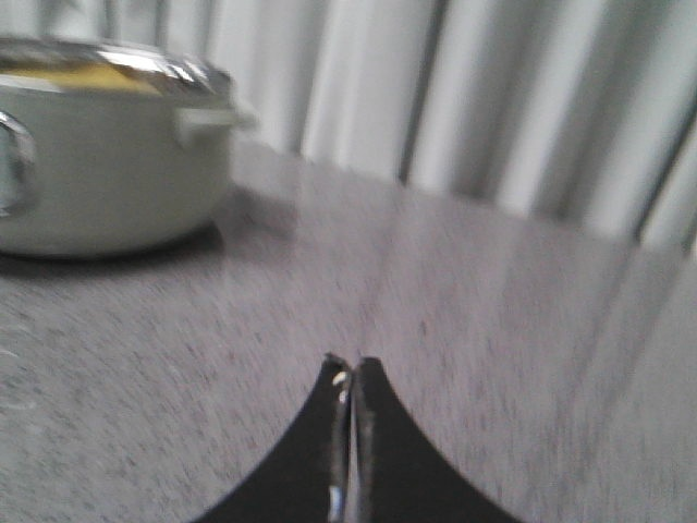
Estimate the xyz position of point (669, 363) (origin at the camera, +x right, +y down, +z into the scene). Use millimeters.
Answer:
(238, 85, 405)

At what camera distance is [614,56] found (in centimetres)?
62.3

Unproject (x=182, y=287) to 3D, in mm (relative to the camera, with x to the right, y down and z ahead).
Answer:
(-126, 27, 394)

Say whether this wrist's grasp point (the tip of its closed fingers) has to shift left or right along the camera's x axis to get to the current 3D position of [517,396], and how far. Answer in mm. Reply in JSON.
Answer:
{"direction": "right", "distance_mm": 104}

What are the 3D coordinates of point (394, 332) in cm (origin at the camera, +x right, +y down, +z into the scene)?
(3.0, 5.9, 37.8)

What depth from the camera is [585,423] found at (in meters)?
0.327

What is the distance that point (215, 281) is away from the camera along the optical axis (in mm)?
408

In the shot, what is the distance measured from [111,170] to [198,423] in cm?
18.5

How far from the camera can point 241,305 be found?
384 mm

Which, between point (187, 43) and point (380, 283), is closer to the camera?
point (380, 283)

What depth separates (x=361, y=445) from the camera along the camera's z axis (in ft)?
0.282

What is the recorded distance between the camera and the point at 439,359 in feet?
1.180

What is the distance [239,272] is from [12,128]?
178 millimetres

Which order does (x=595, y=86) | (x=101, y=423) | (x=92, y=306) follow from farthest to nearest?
1. (x=595, y=86)
2. (x=92, y=306)
3. (x=101, y=423)

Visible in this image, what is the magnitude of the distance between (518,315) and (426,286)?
0.256 ft

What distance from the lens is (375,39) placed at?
0.670 metres

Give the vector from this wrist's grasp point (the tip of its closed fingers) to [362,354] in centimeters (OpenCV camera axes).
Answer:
(0.5, 3.7, 23.4)

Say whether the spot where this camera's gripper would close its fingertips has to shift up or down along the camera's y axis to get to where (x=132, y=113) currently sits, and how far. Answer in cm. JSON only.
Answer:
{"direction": "up", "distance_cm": 12.2}

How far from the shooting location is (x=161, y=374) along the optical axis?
30.9 cm

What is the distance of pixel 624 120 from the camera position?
24.90 inches

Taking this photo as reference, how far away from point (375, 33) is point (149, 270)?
426mm

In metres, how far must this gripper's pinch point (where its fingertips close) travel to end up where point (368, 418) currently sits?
0.031

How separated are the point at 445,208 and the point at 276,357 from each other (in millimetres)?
371

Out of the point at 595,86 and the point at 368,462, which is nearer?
the point at 368,462

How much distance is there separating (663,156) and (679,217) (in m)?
0.076

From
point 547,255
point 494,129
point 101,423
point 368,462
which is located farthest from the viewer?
point 494,129
